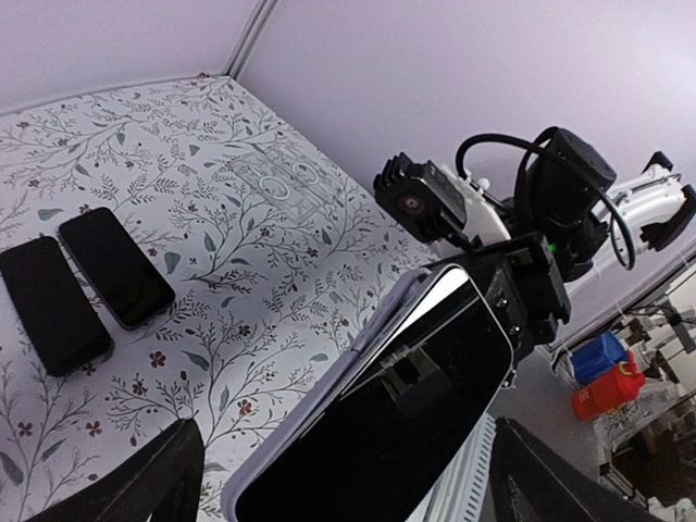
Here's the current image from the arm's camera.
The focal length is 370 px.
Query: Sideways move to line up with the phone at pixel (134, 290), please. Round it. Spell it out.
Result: Left twenty-one centimetres
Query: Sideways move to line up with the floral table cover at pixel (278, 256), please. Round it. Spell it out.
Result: Left nine centimetres
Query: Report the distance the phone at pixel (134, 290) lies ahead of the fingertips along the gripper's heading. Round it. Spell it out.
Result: Twenty-two centimetres
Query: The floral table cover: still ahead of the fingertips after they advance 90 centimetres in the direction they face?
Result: No
